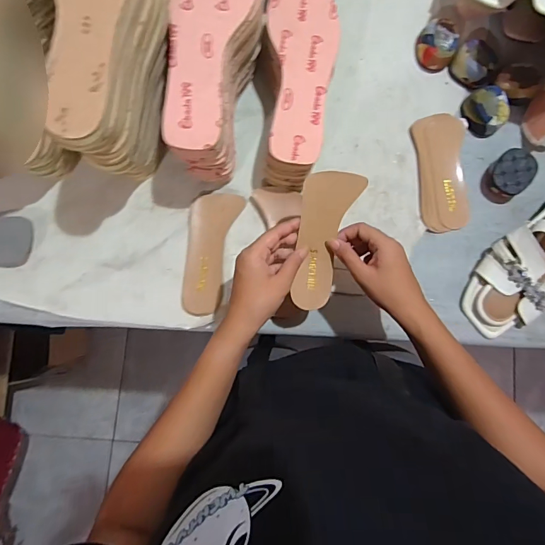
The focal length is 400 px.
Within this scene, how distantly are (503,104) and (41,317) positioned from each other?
65.3 centimetres

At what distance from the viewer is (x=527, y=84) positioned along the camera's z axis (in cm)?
48.1

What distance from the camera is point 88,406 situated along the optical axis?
1.31m

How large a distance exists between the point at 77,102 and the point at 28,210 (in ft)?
0.88

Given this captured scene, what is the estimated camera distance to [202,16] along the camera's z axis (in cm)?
38.9

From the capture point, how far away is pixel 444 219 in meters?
0.51

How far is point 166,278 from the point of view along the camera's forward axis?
522 mm

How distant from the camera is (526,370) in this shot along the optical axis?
48.31 inches

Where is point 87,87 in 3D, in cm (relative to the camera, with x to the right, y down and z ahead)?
(-15.0, -15.3, 32.4)

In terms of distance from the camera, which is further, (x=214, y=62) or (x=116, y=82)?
(x=214, y=62)

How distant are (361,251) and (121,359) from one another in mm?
1047

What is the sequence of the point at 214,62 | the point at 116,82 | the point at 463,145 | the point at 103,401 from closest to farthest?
the point at 116,82
the point at 214,62
the point at 463,145
the point at 103,401

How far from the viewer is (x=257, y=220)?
1.739 feet

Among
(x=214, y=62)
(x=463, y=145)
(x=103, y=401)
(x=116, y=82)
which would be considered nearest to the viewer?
(x=116, y=82)

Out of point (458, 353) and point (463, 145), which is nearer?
point (458, 353)

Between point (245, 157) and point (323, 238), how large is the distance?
0.585 feet

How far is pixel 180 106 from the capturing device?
389mm

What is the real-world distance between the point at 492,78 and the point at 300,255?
378 millimetres

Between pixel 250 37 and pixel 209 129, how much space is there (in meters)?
0.14

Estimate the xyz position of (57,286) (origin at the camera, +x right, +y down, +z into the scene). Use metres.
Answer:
(-0.265, 0.013, 0.523)

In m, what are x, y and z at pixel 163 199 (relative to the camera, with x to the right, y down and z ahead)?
(-0.141, -0.098, 0.527)

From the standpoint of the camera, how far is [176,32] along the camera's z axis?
0.39 m

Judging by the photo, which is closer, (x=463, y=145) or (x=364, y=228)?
(x=364, y=228)
